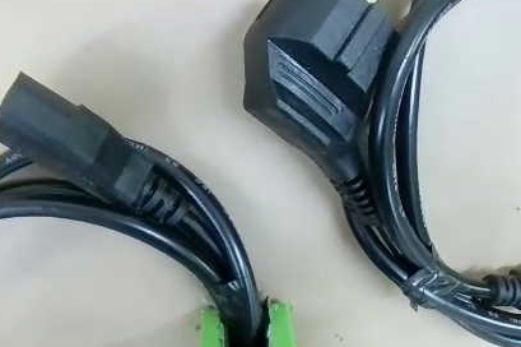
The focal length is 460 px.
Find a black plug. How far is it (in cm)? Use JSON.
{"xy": [316, 41], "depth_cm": 9.7}
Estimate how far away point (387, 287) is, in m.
0.161
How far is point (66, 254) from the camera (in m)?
0.145
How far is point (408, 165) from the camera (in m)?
0.130
